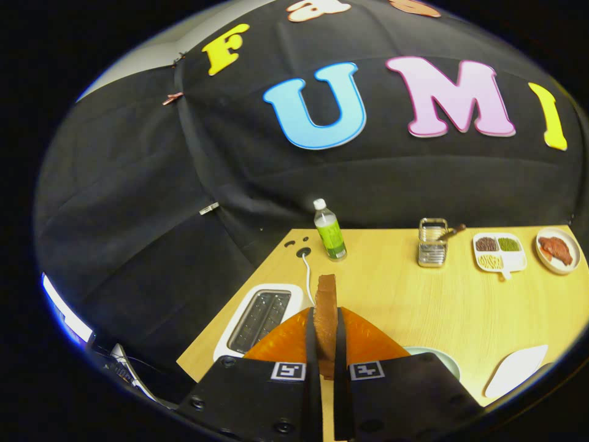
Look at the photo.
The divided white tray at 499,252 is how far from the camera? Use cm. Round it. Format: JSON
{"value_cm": 31}
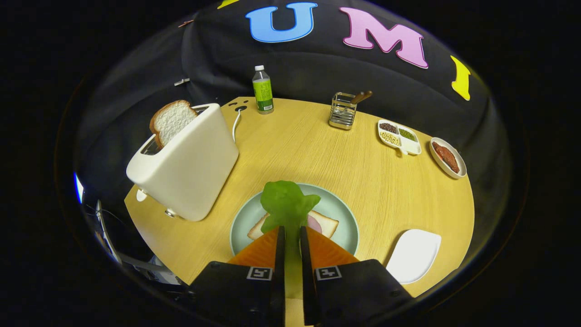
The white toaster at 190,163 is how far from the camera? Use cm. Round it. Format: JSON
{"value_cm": 19}
